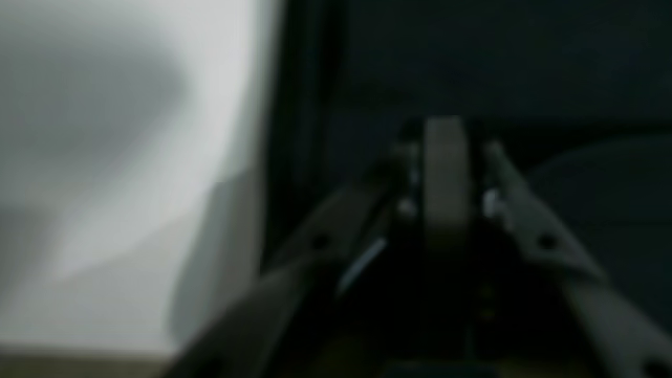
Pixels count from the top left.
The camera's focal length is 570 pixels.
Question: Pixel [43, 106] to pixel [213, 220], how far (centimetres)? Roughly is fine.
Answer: Looks like 6 centimetres.

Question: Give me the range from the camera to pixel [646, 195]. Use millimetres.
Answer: I'd say 177 millimetres.

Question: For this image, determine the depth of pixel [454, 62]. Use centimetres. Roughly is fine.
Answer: The camera is 18 centimetres from pixel [454, 62].

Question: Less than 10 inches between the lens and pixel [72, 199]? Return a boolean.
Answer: True

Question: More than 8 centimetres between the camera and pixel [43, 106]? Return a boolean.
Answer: True

